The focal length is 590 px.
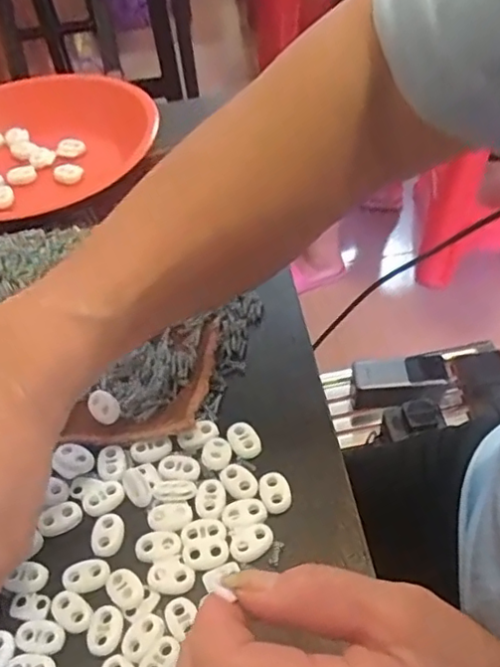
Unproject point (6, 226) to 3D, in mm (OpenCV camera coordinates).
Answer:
(-164, -62, 430)

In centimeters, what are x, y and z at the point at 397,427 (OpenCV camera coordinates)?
(20.1, 14.0, 80.0)

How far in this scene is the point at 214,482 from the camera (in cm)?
29.6

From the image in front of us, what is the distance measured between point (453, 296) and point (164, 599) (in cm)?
135.3

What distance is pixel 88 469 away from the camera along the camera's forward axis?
30.8 cm

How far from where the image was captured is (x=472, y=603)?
349 millimetres

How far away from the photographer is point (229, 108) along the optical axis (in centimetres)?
29.9

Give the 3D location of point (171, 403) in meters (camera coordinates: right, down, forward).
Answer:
(-0.045, 0.045, 0.336)

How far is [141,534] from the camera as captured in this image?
27.8cm

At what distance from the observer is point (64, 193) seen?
0.499m

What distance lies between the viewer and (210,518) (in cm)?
28.1

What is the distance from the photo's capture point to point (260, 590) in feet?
0.590

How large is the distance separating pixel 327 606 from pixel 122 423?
18.4 centimetres

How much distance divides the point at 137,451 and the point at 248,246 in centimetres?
12.0

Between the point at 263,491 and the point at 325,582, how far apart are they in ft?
0.379

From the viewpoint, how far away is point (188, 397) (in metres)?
0.326
